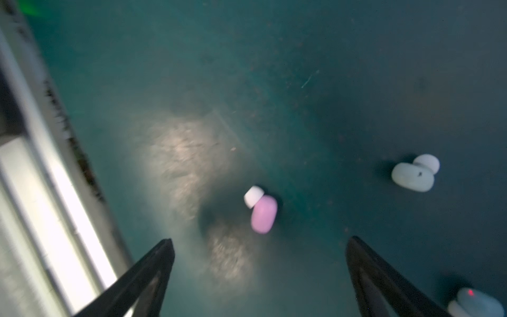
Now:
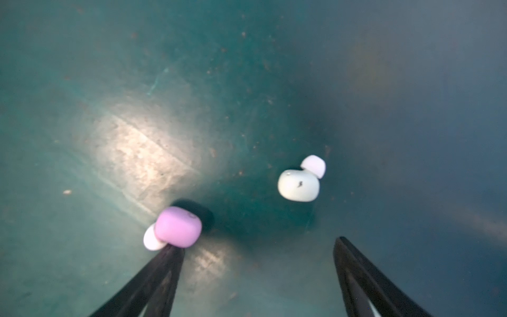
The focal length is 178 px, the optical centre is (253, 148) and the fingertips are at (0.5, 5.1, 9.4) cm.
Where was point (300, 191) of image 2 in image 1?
[418, 180]
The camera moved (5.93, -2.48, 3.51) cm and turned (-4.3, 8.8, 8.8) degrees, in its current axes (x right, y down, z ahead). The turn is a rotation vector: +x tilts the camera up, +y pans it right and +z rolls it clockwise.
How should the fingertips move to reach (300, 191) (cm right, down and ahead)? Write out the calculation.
In image 1: (418, 180)
Lens distortion: small
Without the rotation = (418, 180) rotated by (4.3, -8.8, -8.8) degrees = (374, 143)
Disparity in x = 374 - 300 = 74 px
Pixels from centre = 374 - 253 = 121 px
Depth = (focal length * move right - pixels from centre * move ahead) / disparity = (178 * 5.93 - 121 * 3.51) / 74 = (1055.54 - 424.71) / 74 = 630.83 / 74 = 8.5 cm
Right of the camera ≈ 2.3 cm
Down from the camera ≈ 1.9 cm
Offset = (right, down, depth) - fingertips = (2.3, 1.9, 8.5) - (0.5, 5.1, 9.4) = (1.8, -3.2, -0.9) cm
Is that point where the fingertips would close? no
